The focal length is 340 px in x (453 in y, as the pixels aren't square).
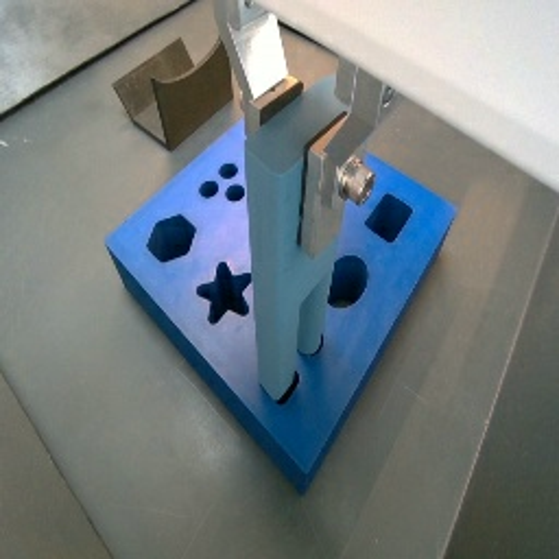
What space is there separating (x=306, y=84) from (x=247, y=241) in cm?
29.1

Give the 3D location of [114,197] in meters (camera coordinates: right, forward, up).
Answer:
(-0.187, 0.401, 0.075)

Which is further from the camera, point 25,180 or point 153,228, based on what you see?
point 25,180

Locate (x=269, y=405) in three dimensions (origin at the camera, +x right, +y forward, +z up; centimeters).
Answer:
(-0.2, 23.3, -6.3)

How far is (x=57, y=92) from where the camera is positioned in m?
0.510

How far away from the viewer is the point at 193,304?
27.1cm

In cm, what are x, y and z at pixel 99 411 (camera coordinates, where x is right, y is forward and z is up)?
(-14.5, 28.4, -8.1)

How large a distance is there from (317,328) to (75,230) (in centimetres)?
29.9

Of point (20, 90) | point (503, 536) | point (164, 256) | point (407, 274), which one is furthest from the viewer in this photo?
point (20, 90)

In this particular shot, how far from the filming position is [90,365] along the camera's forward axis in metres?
0.303

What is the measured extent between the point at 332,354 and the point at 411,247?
107 millimetres

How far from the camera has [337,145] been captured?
114 mm

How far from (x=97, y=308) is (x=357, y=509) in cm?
26.8

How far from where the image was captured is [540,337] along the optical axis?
276 mm

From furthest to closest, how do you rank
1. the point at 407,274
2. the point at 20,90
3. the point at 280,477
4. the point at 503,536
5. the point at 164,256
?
the point at 20,90 → the point at 164,256 → the point at 407,274 → the point at 280,477 → the point at 503,536

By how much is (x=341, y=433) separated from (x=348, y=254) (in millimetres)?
110

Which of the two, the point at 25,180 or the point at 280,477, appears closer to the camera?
the point at 280,477

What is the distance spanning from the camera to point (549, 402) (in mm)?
226

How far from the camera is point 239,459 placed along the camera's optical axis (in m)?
0.264

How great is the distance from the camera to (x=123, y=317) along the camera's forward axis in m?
0.325

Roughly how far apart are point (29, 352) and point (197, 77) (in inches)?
11.69

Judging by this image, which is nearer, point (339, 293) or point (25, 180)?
point (339, 293)

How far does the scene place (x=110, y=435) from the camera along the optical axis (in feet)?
0.899
